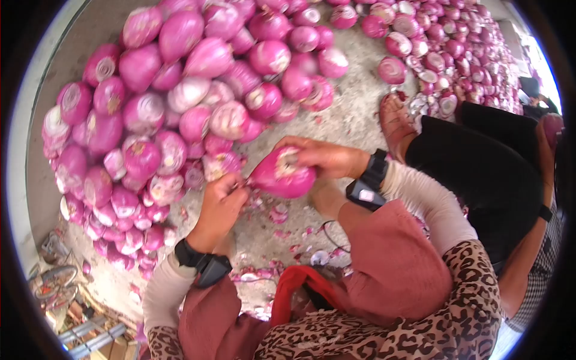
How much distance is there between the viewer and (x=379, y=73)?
1.381 feet

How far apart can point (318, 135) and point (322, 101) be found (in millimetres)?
106

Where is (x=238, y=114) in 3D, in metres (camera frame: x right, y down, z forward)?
(-0.087, -0.105, 0.298)

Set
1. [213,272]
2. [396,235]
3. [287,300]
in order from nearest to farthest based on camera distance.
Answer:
[396,235]
[213,272]
[287,300]

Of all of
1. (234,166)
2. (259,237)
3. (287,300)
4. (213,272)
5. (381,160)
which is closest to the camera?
(213,272)

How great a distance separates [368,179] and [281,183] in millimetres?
139

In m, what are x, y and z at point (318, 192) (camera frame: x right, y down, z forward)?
(0.073, 0.043, 0.462)

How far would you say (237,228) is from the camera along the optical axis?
532mm

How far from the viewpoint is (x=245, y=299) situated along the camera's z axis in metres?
0.64

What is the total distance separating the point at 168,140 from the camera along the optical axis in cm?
28.3

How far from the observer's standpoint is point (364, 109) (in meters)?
0.48

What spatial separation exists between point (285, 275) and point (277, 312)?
95 mm

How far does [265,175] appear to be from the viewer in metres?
0.27

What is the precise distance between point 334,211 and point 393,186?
0.635 feet

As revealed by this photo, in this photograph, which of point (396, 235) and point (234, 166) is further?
point (234, 166)

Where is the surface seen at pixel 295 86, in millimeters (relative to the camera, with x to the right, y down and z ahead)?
(13, -177, 336)

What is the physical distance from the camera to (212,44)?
21.1 cm

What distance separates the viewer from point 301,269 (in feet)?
1.12

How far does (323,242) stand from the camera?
589mm

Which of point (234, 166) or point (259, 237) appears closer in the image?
point (234, 166)

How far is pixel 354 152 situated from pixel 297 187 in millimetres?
109

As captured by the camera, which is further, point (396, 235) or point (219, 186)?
point (219, 186)

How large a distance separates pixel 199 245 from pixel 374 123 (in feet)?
1.72
